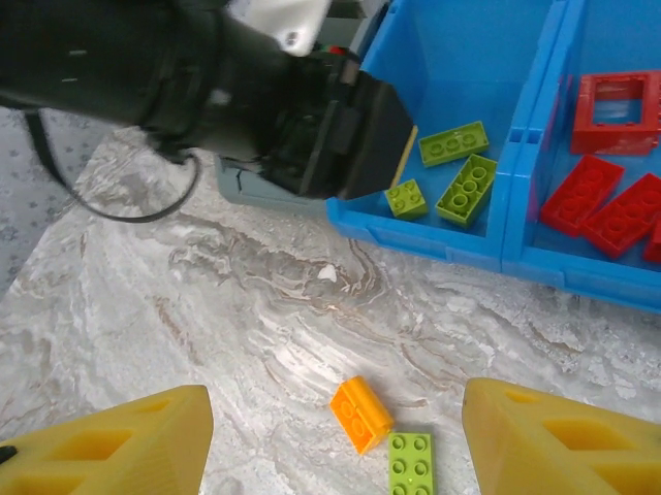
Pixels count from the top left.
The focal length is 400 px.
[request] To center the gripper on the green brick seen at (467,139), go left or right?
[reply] right
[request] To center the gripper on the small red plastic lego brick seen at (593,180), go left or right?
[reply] right
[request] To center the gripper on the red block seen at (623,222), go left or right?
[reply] right
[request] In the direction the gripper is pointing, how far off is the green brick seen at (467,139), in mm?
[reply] 337 mm
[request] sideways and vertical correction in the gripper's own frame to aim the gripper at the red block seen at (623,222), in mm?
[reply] 218 mm right, 38 mm down
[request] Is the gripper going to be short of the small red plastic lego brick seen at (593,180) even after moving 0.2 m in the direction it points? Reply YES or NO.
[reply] YES
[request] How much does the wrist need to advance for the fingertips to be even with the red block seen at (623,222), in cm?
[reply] 20.8 cm
